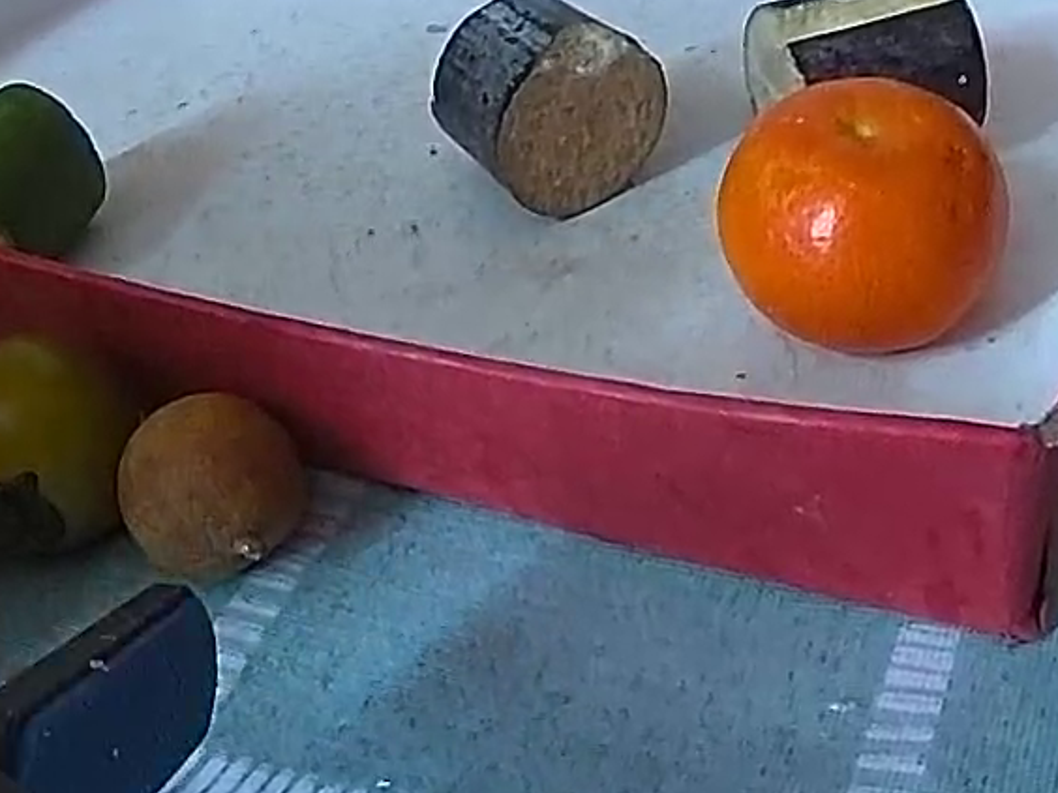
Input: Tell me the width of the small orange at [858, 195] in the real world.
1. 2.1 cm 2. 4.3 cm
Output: 2
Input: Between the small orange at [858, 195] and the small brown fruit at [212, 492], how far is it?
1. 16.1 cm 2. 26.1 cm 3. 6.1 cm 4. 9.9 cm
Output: 4
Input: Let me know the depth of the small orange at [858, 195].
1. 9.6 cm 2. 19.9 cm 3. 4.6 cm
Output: 2
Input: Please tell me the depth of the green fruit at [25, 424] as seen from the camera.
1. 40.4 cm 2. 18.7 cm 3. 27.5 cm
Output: 2
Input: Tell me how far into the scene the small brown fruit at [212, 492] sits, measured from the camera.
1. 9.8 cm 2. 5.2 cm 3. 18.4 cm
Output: 3
